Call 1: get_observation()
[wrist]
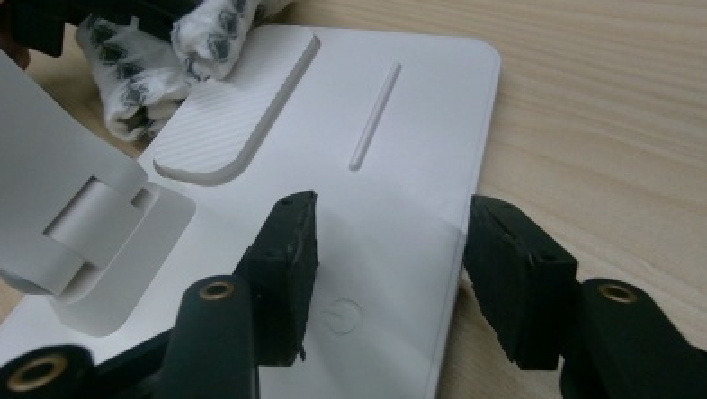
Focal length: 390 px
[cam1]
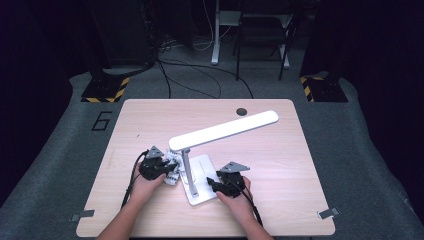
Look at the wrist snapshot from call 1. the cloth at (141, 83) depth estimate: 165mm
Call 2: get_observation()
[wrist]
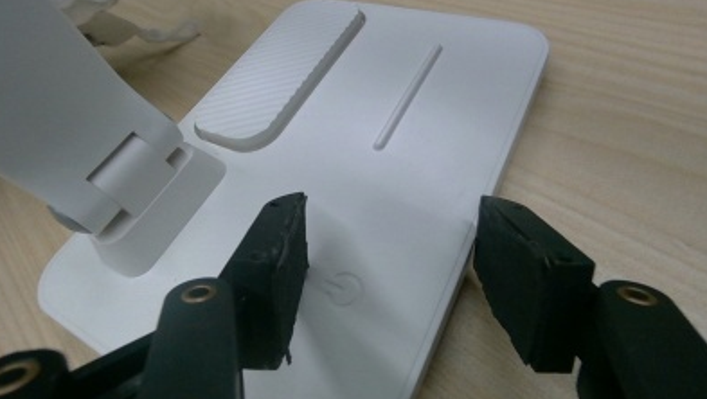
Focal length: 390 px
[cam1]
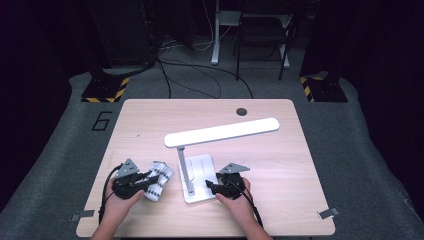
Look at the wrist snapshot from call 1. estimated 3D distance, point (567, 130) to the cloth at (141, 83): 171mm
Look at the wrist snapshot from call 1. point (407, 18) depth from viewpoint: 205mm
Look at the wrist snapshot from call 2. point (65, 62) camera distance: 95mm
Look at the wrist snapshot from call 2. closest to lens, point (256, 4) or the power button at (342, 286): the power button at (342, 286)
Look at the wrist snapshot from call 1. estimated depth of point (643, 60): 156mm
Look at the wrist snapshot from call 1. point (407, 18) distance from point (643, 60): 109mm
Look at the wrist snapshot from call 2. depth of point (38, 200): 175mm
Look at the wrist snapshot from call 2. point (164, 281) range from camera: 114mm
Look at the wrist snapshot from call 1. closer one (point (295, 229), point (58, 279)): point (295, 229)
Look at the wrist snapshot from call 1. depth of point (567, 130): 141mm
